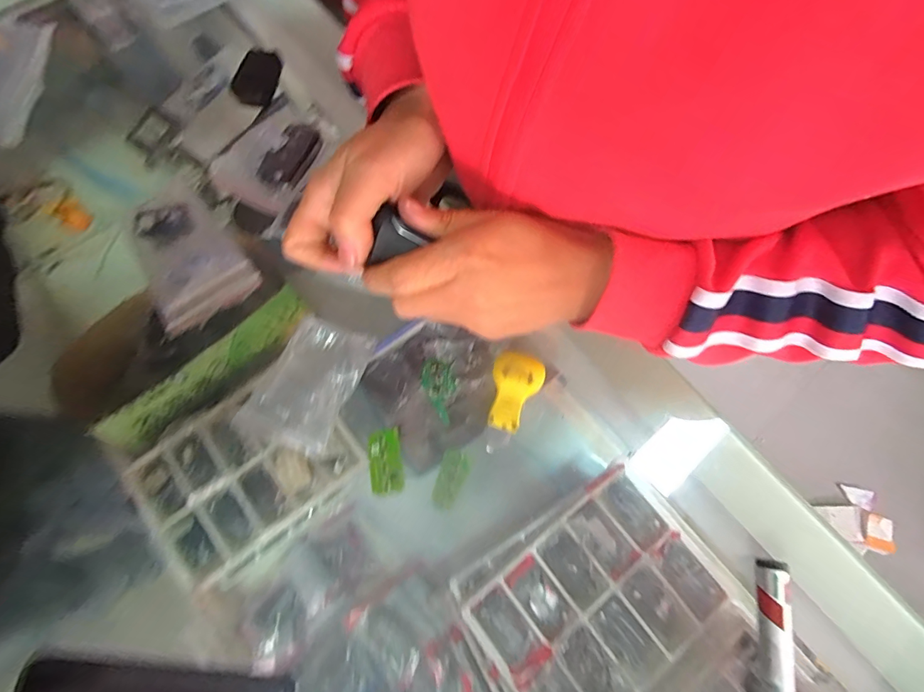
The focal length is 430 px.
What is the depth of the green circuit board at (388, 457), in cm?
30.6
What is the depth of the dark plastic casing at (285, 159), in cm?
36.9
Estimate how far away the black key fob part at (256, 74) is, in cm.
39.8
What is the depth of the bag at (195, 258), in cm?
34.3
